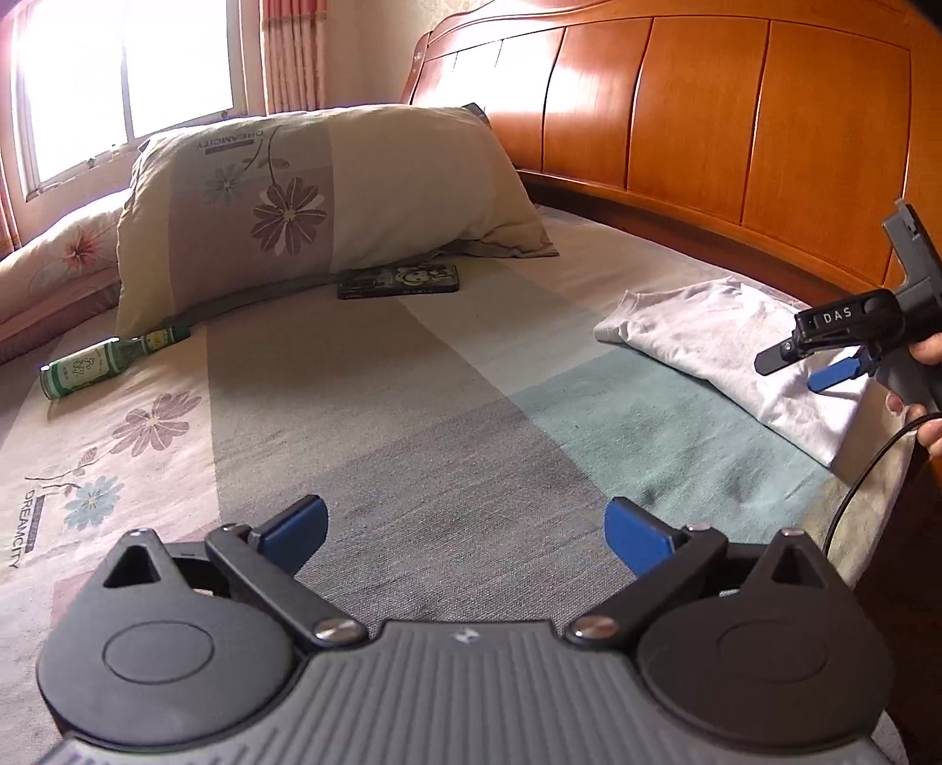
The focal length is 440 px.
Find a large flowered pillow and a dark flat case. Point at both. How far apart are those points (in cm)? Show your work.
Large flowered pillow: pixel (329, 200), depth: about 53.2 cm
Dark flat case: pixel (400, 282), depth: about 56.1 cm
Offset in the image plane: about 15.1 cm
Depth offset = 56.1 - 53.2 = 2.9 cm
Distance = sqrt(offset in the image plane^2 + depth offset^2) = sqrt(15.1^2 + 2.9^2) = 15.4 cm
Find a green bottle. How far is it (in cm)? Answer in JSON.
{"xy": [100, 365], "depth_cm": 40.9}
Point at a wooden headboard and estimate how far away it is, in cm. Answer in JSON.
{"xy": [706, 117], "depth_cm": 54.9}
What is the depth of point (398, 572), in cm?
22.5
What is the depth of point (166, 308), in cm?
48.3
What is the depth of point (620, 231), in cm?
76.4
